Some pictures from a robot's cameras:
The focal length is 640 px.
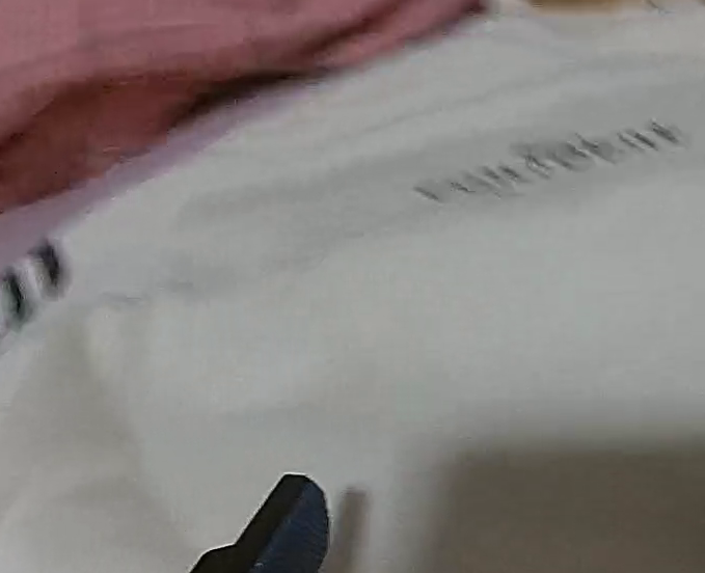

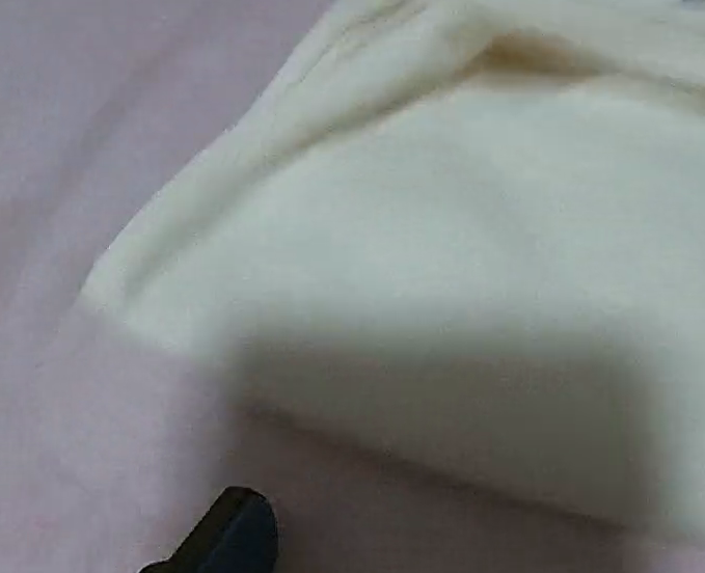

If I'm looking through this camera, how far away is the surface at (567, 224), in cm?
15.2 cm or so.
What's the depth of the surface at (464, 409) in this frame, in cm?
Roughly 12.2 cm.
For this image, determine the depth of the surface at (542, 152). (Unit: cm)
About 16.7 cm.
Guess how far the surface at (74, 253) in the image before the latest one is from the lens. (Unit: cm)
It's roughly 34.5 cm from the lens.
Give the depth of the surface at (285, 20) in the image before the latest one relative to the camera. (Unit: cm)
Its depth is about 41.9 cm.
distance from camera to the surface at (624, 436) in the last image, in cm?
That's 11.5 cm.
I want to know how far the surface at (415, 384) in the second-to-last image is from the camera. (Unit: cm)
17.3 cm.
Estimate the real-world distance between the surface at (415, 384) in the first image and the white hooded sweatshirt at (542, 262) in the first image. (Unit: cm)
They're about 5.6 cm apart.
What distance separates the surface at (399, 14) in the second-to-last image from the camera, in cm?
About 42.7 cm from the camera.
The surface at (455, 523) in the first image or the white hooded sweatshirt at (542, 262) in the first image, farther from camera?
I think the white hooded sweatshirt at (542, 262) in the first image.
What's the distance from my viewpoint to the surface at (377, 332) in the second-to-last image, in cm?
19.5 cm.
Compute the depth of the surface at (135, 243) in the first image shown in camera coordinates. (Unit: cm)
32.8 cm, roughly.
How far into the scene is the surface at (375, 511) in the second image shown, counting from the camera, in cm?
Looks like 11.1 cm.
